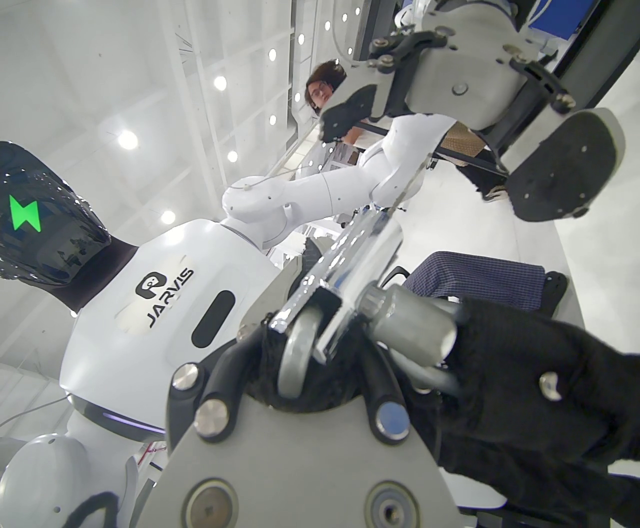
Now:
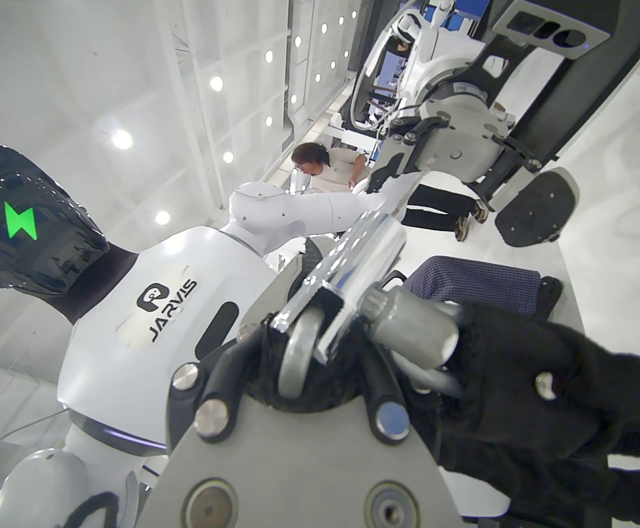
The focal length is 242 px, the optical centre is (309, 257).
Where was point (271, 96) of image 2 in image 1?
[275, 94]
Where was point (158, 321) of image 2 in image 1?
[155, 307]
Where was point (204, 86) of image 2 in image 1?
[208, 86]
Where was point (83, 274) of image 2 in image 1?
[85, 266]
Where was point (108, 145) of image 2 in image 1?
[114, 145]
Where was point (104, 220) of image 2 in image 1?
[110, 219]
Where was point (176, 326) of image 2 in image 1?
[173, 313]
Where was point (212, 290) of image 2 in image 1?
[208, 279]
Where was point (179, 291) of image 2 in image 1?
[176, 279]
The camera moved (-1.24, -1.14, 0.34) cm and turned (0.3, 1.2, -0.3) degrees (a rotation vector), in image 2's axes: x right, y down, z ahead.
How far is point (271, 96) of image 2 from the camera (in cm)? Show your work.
Same point in image 1: (275, 94)
Lens distortion: small
Without the rotation = (275, 94) rotated by (-0.3, -1.2, 0.3) degrees = (271, 95)
Shift in y = 95 − 96 = -1 px, too small to triangulate
Depth ≈ 559.8 cm
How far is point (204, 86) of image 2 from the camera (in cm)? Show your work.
Same point in image 1: (208, 86)
Lens distortion: too large to triangulate
Depth ≈ 403.2 cm
